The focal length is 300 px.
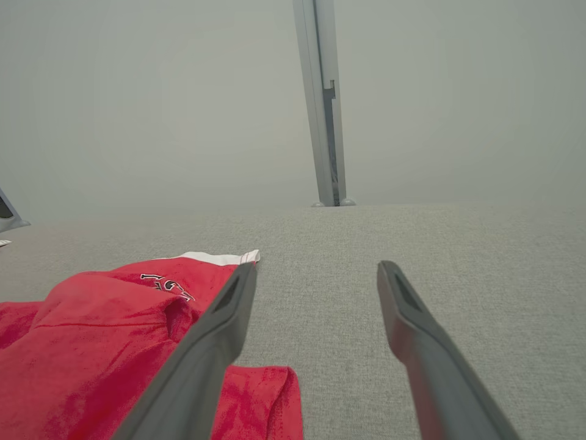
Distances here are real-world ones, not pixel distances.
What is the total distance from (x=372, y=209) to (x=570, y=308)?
24.0 cm

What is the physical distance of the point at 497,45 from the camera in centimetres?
52.3

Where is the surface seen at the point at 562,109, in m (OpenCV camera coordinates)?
(0.505, -0.210, 0.537)

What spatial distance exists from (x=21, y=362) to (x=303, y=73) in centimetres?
60.8

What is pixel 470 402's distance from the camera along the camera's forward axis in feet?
0.181

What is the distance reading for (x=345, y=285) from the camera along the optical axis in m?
0.262

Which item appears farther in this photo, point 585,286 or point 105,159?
point 105,159

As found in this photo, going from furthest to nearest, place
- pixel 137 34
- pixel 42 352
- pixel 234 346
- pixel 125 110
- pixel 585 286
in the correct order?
pixel 125 110 → pixel 137 34 → pixel 585 286 → pixel 42 352 → pixel 234 346

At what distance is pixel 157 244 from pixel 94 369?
0.230 metres

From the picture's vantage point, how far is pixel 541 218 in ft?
1.053

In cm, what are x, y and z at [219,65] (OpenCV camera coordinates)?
(-14.8, -31.1, 64.5)

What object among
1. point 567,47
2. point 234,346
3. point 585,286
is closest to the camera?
point 234,346

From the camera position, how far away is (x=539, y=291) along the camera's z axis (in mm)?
222

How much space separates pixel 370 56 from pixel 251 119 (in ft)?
0.889

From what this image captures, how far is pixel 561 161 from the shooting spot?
578 mm

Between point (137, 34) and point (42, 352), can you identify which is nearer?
point (42, 352)

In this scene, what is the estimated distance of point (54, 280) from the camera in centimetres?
35.0

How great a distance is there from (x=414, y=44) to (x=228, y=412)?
63.3 centimetres

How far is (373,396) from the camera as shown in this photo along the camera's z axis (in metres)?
0.173

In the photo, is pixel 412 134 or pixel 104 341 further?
pixel 412 134

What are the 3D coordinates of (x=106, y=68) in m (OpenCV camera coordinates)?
(-0.404, -0.327, 0.696)

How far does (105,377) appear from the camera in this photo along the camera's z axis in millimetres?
173

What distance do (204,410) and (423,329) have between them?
0.056 m
